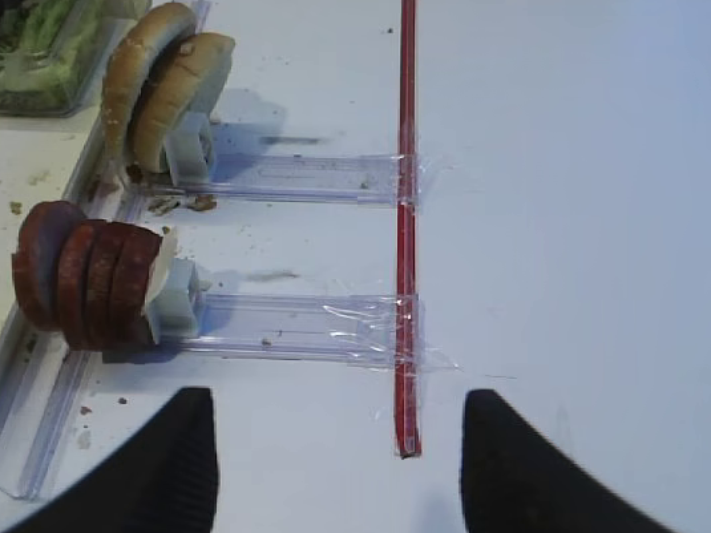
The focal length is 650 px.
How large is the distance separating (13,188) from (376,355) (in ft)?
0.816

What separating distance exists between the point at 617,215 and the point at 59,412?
0.321 meters

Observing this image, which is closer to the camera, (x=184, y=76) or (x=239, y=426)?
(x=239, y=426)

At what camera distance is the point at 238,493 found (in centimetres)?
28.9

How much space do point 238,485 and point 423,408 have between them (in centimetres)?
9.3

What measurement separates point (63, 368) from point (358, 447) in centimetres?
15.3

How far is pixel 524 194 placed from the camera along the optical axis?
39.7 cm

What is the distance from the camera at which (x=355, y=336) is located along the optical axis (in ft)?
1.106

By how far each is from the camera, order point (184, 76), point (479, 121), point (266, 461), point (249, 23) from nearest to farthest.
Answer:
1. point (266, 461)
2. point (184, 76)
3. point (479, 121)
4. point (249, 23)

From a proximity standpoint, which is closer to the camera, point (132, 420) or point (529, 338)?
point (132, 420)

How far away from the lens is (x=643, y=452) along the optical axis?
30.1 centimetres

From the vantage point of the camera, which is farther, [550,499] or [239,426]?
[239,426]

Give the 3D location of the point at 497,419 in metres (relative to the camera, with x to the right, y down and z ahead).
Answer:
(0.022, 0.024, 0.103)

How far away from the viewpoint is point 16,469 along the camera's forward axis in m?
0.294

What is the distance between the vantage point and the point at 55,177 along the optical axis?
0.402 m

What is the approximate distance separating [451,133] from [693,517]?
257 mm

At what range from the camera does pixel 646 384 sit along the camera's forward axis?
321mm

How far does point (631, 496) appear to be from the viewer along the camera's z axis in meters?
0.289

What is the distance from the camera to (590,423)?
1.015 feet

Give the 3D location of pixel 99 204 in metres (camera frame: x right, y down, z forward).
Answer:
(-0.156, -0.038, 0.392)

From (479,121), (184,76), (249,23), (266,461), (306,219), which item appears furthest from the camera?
(249,23)

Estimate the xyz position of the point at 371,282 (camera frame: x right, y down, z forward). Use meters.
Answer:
(0.009, 0.009, 0.358)

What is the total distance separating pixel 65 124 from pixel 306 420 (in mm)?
270
